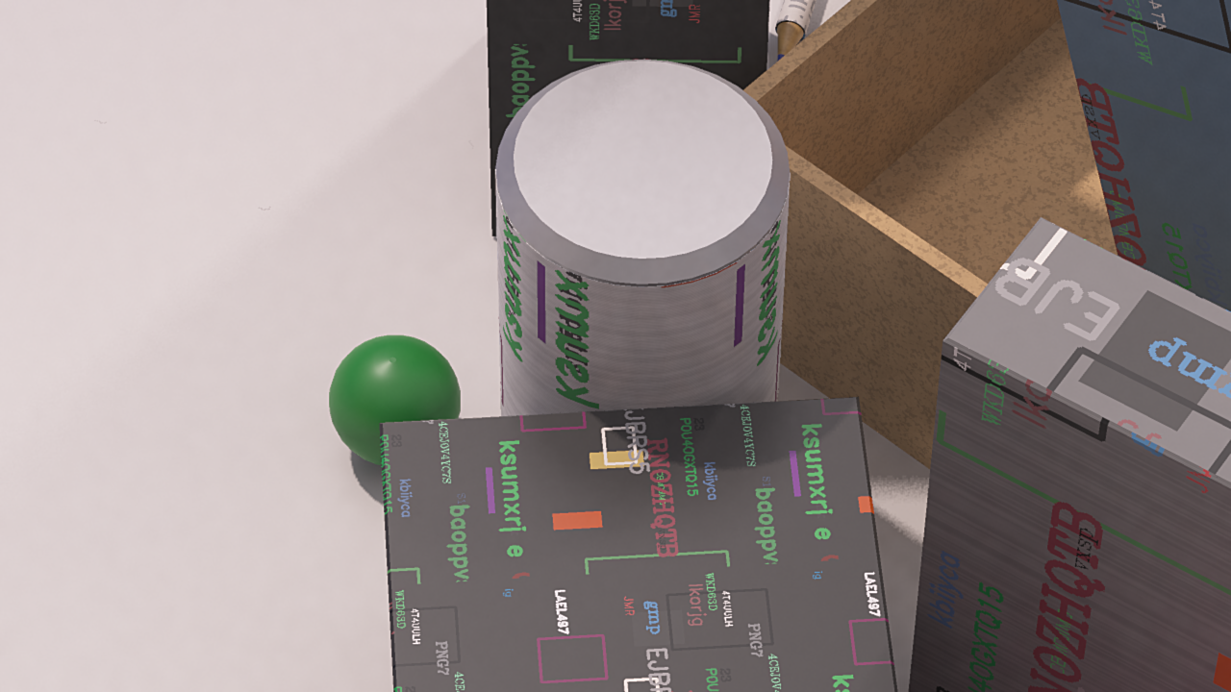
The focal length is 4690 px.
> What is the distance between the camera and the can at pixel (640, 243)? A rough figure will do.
104 cm
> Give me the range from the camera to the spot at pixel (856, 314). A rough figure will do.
113 cm
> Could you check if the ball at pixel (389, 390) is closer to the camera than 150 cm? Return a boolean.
true
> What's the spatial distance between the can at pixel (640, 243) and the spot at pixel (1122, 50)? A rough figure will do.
13 cm
